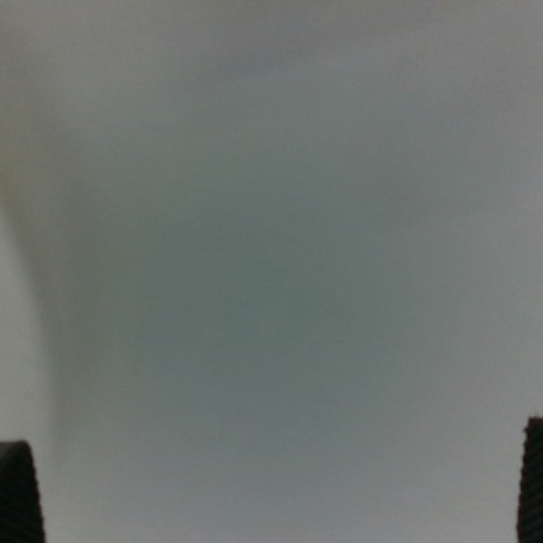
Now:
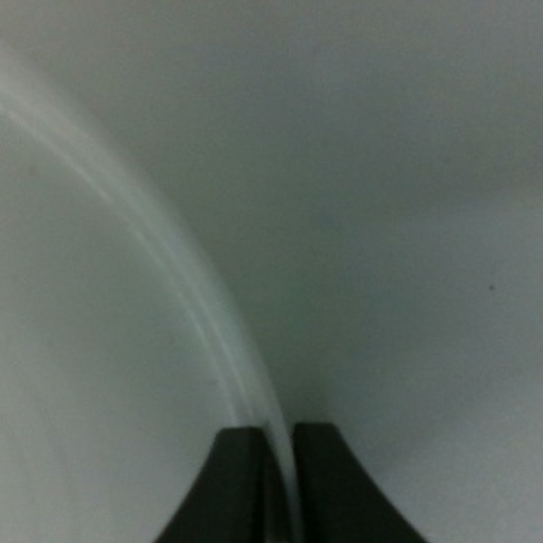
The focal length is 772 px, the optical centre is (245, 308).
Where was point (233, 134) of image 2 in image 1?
[55, 88]
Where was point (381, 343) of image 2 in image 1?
[162, 215]
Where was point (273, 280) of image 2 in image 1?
[89, 179]
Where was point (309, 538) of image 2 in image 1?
on the gripper
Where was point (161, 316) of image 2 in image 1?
[22, 210]
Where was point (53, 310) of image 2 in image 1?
out of view
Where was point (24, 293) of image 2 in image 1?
out of view
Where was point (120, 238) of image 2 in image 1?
out of view
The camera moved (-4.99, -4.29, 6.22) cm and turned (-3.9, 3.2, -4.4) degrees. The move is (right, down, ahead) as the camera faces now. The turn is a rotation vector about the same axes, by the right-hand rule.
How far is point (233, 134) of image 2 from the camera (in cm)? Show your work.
Same point in image 1: (55, 88)
Lens distortion: small
Corrected for the turn = (55, 88) rotated by (3.9, -3.2, 4.4) degrees = (24, 10)
Parallax in x = 24 - 233 = -209 px
Pixels from centre = 24 - 245 = -221 px
Depth = (focal length * move right - pixels from centre * move ahead) / parallax = (772 * (-4.99) - (-221) * 6.22) / (-209) = (-3852.28 - (-1374.62)) / (-209) = -2477.66 / (-209) = 11.9 cm
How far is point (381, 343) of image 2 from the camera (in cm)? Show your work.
Same point in image 1: (162, 215)
Lens distortion: small
Corrected for the turn = (162, 215) rotated by (3.9, -3.2, 4.4) degrees = (127, 152)
Parallax in x = 127 - 381 = -254 px
Pixels from centre = 127 - 245 = -118 px
Depth = (focal length * move right - pixels from centre * move ahead) / parallax = (772 * (-4.99) - (-118) * 6.22) / (-254) = (-3852.28 - (-733.96)) / (-254) = -3118.32 / (-254) = 12.3 cm
